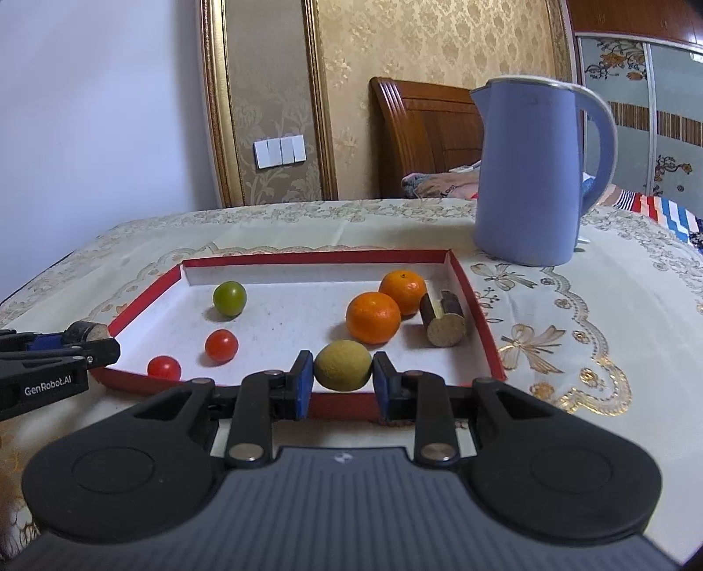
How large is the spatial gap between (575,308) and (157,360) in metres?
0.379

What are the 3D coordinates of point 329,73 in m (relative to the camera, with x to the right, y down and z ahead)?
(-0.051, -0.756, 1.031)

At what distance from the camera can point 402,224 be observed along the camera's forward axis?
513mm

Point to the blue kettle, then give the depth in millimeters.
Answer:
(525, 176), 328 millimeters

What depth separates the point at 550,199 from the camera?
32.4 cm

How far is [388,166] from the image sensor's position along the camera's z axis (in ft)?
4.024

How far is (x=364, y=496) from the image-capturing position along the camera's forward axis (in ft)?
0.151

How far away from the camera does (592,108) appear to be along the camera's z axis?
0.283m

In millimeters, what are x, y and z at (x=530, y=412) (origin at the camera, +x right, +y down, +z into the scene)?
(48, 34, 69)

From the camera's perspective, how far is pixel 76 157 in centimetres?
70.3

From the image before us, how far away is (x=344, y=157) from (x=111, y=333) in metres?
1.084

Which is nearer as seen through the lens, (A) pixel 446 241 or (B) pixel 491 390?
(B) pixel 491 390

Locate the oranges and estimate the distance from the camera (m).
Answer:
(372, 317), 0.243 m

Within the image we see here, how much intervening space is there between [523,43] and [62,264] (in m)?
2.617

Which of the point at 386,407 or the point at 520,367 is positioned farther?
the point at 520,367

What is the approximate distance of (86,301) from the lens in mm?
374

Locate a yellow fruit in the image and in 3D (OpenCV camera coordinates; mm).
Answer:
(342, 365), at (0, 36, 133)

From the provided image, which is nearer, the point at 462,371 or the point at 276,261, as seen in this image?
the point at 462,371

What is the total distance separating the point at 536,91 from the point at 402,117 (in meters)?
0.961

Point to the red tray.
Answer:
(475, 311)

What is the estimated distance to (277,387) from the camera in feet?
0.329
